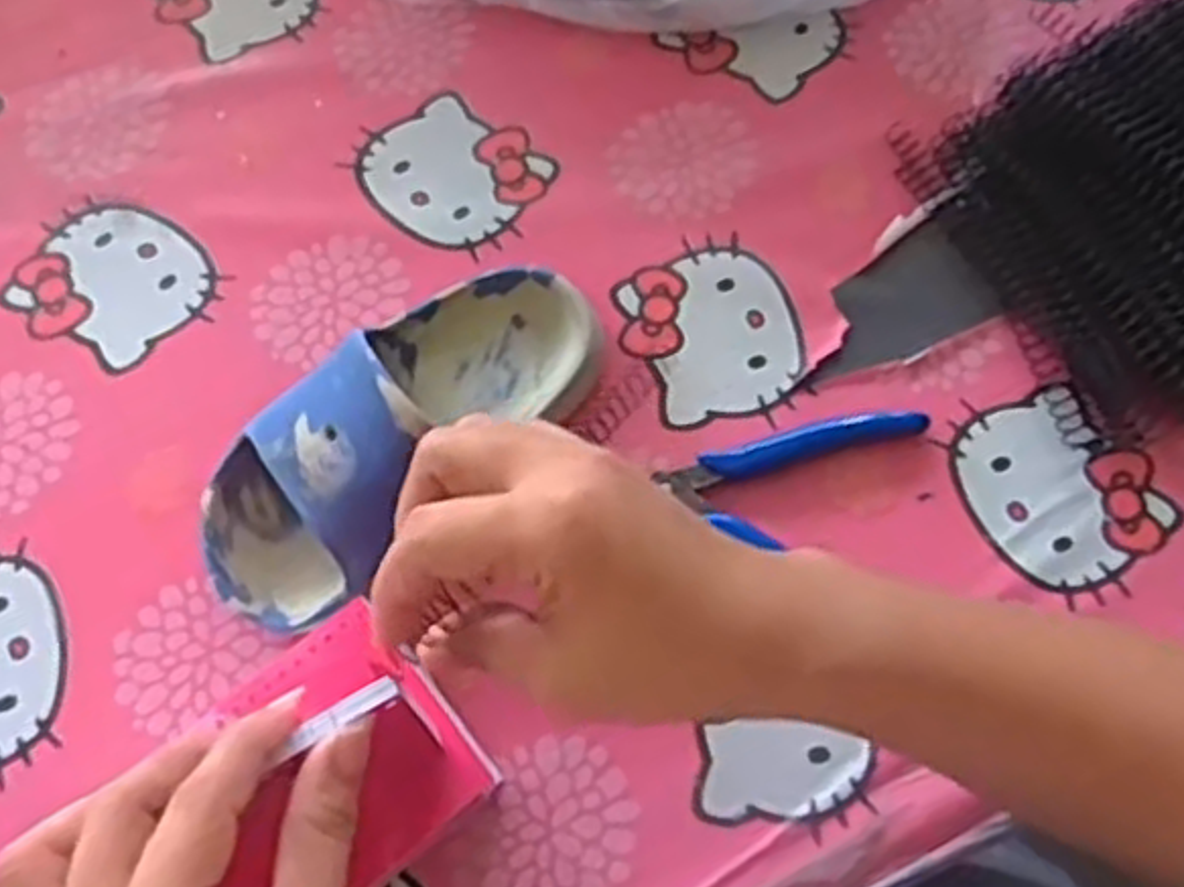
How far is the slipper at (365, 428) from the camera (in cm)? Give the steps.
Edge pixels: (213, 590), (568, 281)
Physical span across the view: about 18.3 cm
Span in pixels = sqrt((568 - 213)^2 + (590 - 281)^2) = 471 px
Focal length: about 1240 px
Distance from the camera = focal length * physical span / span in pixels = 1240 * 18.3 / 471 = 48.2 cm
